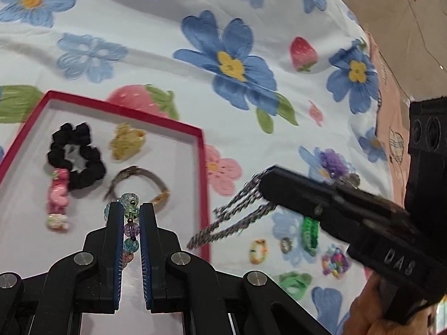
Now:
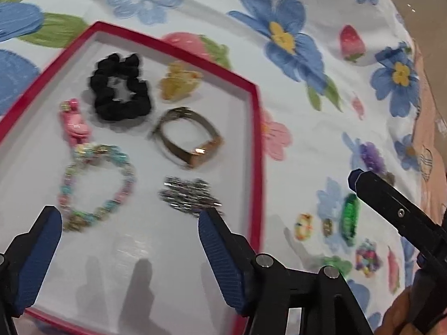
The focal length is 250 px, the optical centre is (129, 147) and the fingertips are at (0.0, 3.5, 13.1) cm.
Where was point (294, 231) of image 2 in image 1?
[249, 257]
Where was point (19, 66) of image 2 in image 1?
out of view
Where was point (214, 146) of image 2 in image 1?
[163, 198]
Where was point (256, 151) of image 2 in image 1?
[202, 196]
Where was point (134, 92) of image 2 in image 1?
[87, 160]
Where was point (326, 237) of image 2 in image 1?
[285, 254]
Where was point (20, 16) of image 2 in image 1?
out of view
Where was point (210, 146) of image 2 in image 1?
[157, 201]
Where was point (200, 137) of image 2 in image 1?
[150, 191]
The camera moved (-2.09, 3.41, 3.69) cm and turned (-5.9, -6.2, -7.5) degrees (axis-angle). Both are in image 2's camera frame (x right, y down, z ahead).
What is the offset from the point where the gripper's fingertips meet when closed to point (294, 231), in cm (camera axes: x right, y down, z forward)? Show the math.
Match in image 1: (249, 257)
Lens distortion: too large to triangulate
Depth by eye ~ 20.5 cm
Right of the camera ~ 16.9 cm
Down from the camera ~ 8.6 cm
From the fingertips = (right, down, depth) - fingertips = (16.9, 8.6, 20.5) - (0.0, 3.5, 13.1) = (16.9, 5.1, 7.4) cm
Between the fingers? no
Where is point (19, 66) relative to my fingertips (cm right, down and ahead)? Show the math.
Match in image 1: out of view, so can't triangulate
Depth by eye ~ 21.8 cm
Right of the camera ~ -10.8 cm
Down from the camera ~ -7.9 cm
From the fingertips = (right, down, depth) - fingertips = (-10.8, -7.9, 21.8) - (0.0, 3.5, 13.1) = (-10.8, -11.4, 8.7) cm
Between the fingers? no
